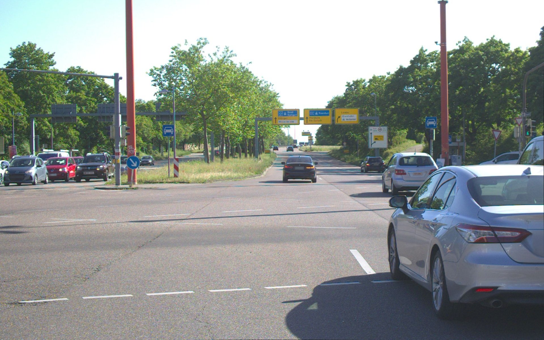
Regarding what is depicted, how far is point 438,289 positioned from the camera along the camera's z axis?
9536 millimetres

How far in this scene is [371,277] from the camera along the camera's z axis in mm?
12241

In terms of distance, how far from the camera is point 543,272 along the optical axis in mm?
7820

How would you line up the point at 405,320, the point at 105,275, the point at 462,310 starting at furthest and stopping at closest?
the point at 105,275 > the point at 405,320 > the point at 462,310

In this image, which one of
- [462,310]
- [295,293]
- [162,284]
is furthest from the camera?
[162,284]

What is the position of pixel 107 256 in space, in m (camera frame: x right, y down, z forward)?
(-2.44, 1.35, 14.61)

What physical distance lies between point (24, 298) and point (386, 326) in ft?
13.7

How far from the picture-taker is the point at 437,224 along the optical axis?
9729 millimetres

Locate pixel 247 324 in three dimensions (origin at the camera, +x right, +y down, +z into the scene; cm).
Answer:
(-21, 147, 909)

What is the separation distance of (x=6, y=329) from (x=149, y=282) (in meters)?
3.23

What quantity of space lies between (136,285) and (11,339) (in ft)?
10.9

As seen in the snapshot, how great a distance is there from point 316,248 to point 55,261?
429 centimetres

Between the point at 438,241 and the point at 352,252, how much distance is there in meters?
5.69

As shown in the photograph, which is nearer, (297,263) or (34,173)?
(297,263)

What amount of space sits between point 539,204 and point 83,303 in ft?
16.3

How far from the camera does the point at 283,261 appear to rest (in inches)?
550

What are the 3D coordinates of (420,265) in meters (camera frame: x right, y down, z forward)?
(1.64, 1.06, 10.57)

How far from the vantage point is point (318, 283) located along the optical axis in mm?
11804

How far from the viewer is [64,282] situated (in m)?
11.9

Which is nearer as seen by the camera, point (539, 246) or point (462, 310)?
point (539, 246)

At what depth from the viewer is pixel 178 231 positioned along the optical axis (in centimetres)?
1898

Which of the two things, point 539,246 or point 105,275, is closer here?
point 539,246

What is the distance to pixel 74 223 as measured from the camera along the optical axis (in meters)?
21.0
